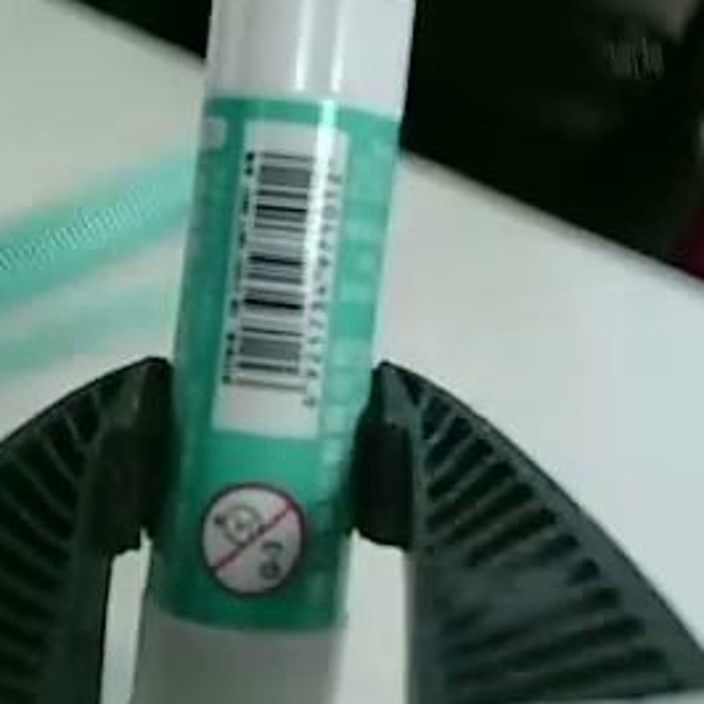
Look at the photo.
Where the glue stick located at column 242, row 623 currently is, that's where the small round sign located at column 252, row 525 should go; what's the move in the camera's left/right, up/down and forward/back directions?
=> 0.001 m to the left / 0.010 m down / 0.001 m back.
Can you tell me if the small round sign located at column 252, row 525 is narrow enough for a gripper that opens to 0.03 m?
=> Yes.
